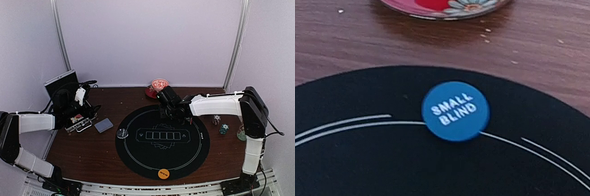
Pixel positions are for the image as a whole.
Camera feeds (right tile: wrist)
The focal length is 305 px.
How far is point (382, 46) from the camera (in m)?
0.26
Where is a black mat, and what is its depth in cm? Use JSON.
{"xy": [298, 195], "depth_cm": 19.3}
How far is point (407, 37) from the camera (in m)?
0.26
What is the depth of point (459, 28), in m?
0.27
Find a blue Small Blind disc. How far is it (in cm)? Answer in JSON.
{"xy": [455, 111], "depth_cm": 22.3}
